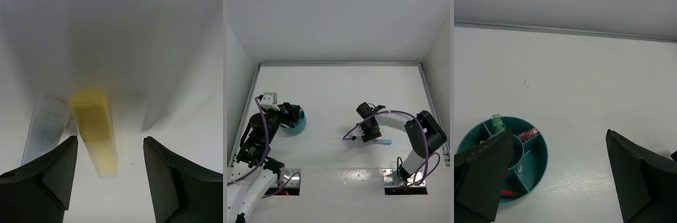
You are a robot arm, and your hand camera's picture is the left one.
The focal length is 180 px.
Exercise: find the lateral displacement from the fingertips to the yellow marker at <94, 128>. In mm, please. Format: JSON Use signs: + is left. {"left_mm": 11}
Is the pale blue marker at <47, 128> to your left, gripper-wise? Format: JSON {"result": true}
